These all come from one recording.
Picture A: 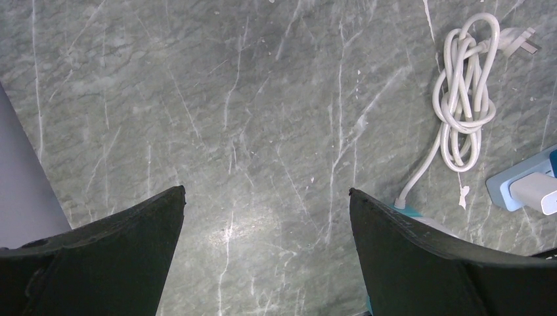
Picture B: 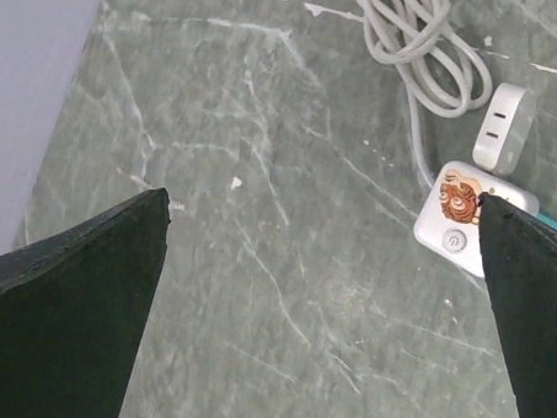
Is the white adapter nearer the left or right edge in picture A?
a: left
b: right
b

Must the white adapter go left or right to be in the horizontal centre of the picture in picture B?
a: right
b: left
b

